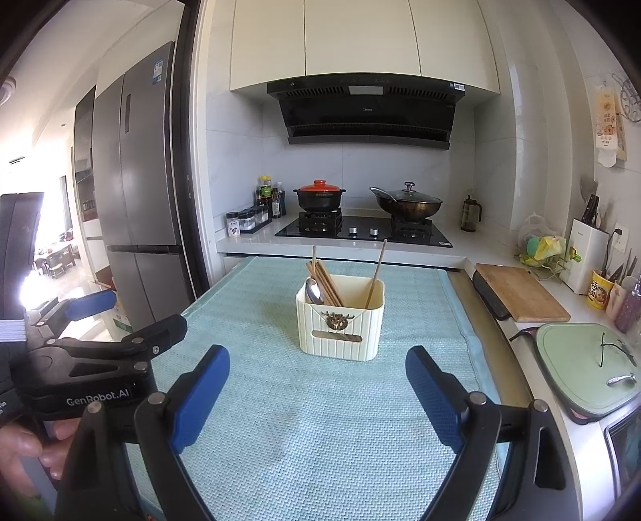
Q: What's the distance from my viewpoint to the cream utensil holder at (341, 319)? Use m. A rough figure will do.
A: Close to 0.43 metres.
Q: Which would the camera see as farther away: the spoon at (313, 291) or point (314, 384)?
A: The farther one is the spoon at (313, 291).
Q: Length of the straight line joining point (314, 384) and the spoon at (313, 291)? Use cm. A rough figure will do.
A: About 19 centimetres apart.
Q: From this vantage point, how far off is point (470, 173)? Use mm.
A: I'd estimate 1119 millimetres.
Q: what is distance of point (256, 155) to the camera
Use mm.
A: Close to 1269 millimetres.
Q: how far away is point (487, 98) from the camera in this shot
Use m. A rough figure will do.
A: 0.73 metres or so.
